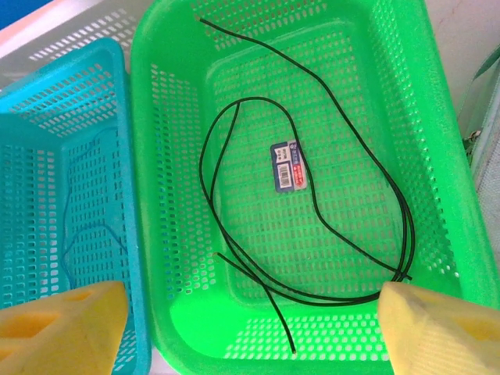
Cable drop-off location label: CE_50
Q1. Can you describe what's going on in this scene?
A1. Looking down, a bright green plastic basket holds loops of thin black cable and a small blue, white and red label. A blue basket with a thin cord in it sits to the left. Two yellowish gripper fingers show at the lower edges of the view.

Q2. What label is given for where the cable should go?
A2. The drop-off label for the cable is CE_50.

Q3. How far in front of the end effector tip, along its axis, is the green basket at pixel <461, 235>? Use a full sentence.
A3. In the pointing direction, the distance still to close between the jaws and the green basket at pixel <461, 235> is 8.9 cm.

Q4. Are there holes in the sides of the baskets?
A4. Yes, there are.

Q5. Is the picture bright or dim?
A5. Bright, with vivid colours.

